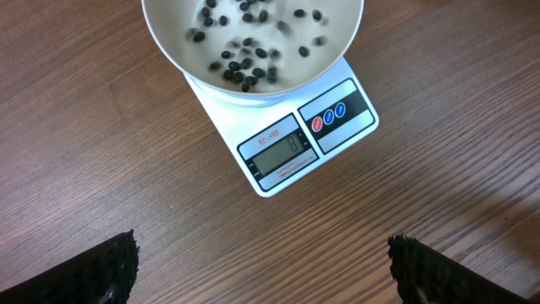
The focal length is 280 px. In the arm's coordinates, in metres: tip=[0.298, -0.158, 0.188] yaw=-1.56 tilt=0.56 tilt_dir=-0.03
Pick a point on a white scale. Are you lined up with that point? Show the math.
White scale: at (283, 136)
Spot straight below the gripper: (264, 202)
Offset right in the image ≈ 0.020 m
Offset up in the image ≈ 0.069 m
Image right, in the arm's axes = (cos(yaw), sin(yaw)) = (cos(-1.56), sin(-1.56)) = (0.011, -1.000)
Image up, in the arm's axes = (-sin(yaw), cos(yaw)) = (1.000, 0.011)
Move = offset right × image right + offset up × image up = 0.020 × (0.011, -1.000) + 0.069 × (1.000, 0.011) = (0.069, -0.019) m
Target = tip + move = (0.298, -0.158) + (0.069, -0.019) = (0.367, -0.177) m
Distance to move = √(0.069² + (-0.019)²) = 0.072 m
Lined up (within 0.02 m)? 0.072 ≥ 0.02, so no
